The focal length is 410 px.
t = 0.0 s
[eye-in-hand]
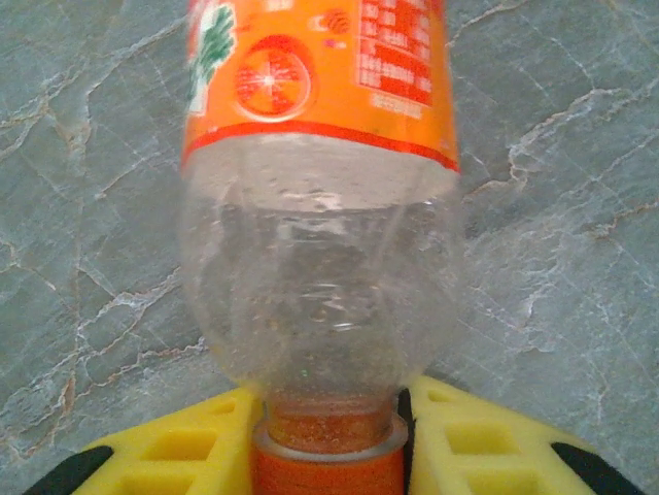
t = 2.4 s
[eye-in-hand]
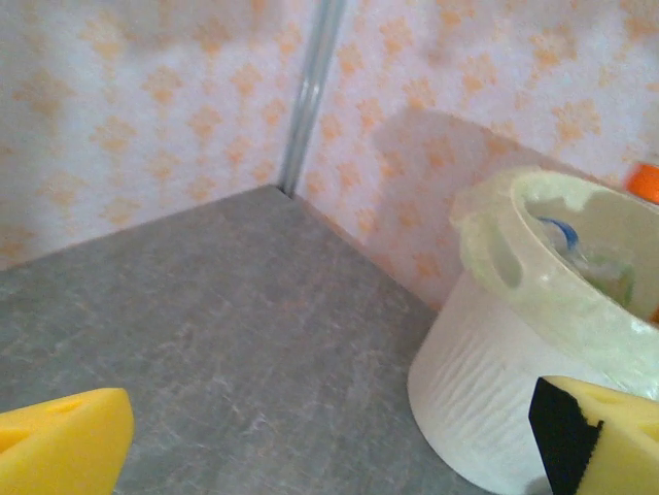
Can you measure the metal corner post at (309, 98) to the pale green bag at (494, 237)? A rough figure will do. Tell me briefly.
The distance is about 485 mm.
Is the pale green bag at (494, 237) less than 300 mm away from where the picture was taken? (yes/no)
No
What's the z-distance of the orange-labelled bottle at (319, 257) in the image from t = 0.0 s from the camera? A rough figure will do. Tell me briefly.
Looks like 65 mm.
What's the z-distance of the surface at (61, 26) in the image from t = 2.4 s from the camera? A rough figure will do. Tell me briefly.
The depth is 424 mm.
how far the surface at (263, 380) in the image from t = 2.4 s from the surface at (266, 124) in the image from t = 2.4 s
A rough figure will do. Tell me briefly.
Just about 450 mm.
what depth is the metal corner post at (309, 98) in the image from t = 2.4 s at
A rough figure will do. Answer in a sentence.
The metal corner post at (309, 98) in the image from t = 2.4 s sits about 735 mm away.
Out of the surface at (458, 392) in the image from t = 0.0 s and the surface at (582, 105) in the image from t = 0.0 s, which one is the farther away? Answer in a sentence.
The surface at (582, 105) in the image from t = 0.0 s is farther.
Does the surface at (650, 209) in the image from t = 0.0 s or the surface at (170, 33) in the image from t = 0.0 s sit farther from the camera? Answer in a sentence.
The surface at (170, 33) in the image from t = 0.0 s is farther.
